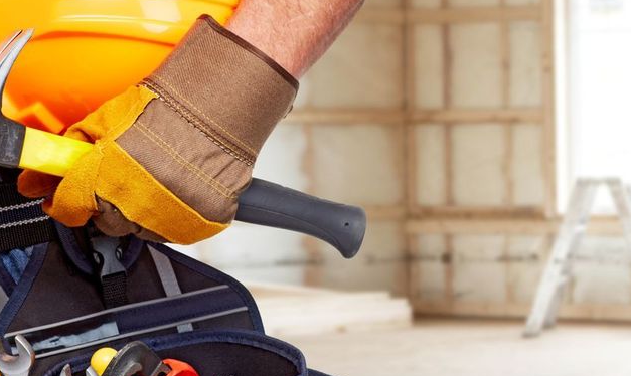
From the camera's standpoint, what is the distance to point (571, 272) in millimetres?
9887

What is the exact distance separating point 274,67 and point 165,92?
9cm

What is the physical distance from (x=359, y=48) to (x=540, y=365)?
11.2ft

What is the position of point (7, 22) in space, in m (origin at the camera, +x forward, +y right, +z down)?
(1.10, -0.25, -0.13)

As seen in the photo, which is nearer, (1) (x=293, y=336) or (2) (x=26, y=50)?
(2) (x=26, y=50)

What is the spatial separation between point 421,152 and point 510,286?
129 centimetres

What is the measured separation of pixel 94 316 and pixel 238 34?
278 millimetres

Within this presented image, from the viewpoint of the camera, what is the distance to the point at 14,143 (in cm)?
102

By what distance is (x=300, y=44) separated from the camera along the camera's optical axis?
1067 mm

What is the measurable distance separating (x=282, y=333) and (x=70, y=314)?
8085mm

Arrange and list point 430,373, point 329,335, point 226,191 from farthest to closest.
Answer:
point 329,335 > point 430,373 > point 226,191

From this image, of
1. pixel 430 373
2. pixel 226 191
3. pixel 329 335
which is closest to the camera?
pixel 226 191

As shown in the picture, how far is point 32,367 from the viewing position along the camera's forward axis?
1071 mm

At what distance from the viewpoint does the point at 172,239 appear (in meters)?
1.04

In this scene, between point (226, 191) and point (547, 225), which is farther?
point (547, 225)

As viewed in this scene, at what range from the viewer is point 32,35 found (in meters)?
1.06

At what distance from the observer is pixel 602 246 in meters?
10.1

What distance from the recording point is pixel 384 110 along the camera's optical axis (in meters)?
10.7

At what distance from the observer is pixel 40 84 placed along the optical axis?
1089mm

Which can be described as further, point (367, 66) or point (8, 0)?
point (367, 66)

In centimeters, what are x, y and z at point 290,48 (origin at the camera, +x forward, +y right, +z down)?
(106, -2, -11)

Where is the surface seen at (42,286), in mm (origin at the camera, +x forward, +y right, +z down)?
(1120, -227, 82)

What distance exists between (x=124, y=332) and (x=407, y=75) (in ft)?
31.9
